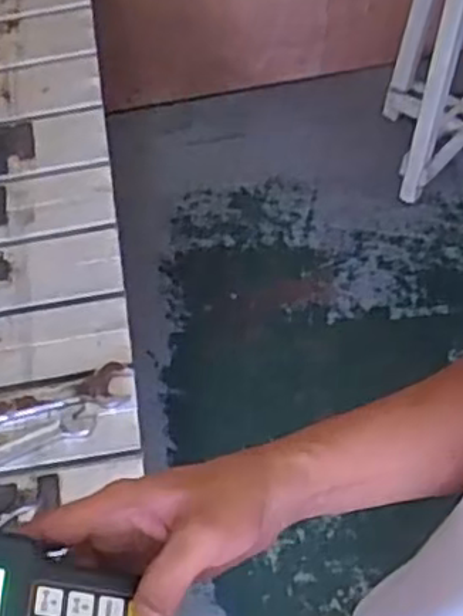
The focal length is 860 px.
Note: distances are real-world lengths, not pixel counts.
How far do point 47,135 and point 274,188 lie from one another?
3.300 feet

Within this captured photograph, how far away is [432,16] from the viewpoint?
188.6 cm

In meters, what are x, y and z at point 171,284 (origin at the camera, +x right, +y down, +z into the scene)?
(-0.133, -0.049, 1.888)

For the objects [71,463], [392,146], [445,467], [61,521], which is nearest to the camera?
[61,521]

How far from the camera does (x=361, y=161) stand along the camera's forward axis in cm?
210.2

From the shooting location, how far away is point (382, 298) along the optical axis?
6.065 feet

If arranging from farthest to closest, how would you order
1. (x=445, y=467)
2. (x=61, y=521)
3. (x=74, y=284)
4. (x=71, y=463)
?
(x=74, y=284), (x=71, y=463), (x=445, y=467), (x=61, y=521)

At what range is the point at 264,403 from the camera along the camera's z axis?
1779 millimetres

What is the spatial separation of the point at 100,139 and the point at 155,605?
0.81 meters

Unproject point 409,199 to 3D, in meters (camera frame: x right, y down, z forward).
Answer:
(0.391, -0.235, 1.950)

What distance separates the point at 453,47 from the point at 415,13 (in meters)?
0.14

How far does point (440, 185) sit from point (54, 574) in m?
1.73

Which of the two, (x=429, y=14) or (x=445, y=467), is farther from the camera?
(x=429, y=14)

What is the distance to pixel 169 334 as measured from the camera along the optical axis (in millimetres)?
1808

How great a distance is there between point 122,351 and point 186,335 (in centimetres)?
87.8

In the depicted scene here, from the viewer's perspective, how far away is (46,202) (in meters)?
1.06

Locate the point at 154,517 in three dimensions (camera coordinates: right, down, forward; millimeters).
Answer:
(-38, 104, 417)

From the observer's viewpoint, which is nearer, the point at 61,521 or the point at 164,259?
the point at 61,521

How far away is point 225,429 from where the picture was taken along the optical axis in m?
1.75

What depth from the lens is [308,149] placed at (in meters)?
2.12

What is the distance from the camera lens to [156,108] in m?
2.14

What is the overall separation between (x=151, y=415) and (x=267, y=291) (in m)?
0.38

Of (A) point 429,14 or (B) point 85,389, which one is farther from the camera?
(A) point 429,14
